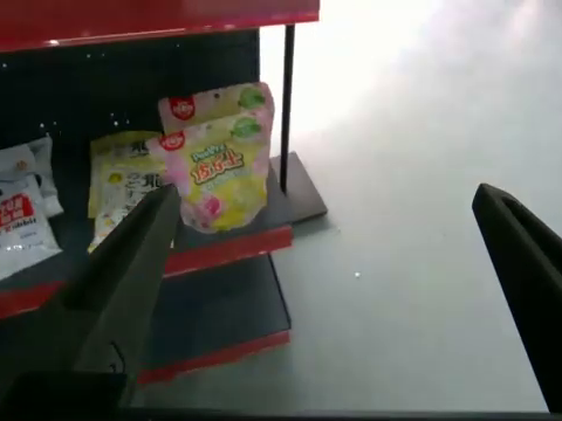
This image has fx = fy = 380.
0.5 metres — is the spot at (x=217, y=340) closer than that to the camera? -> no
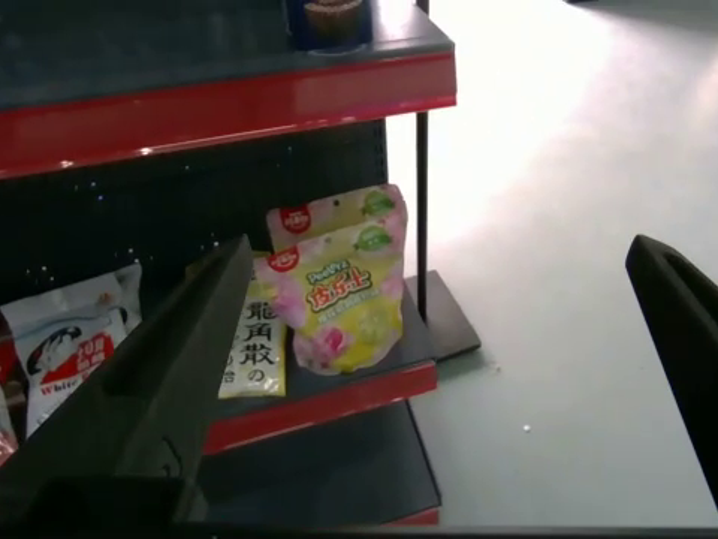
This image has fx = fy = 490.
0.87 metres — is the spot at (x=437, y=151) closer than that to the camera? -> no
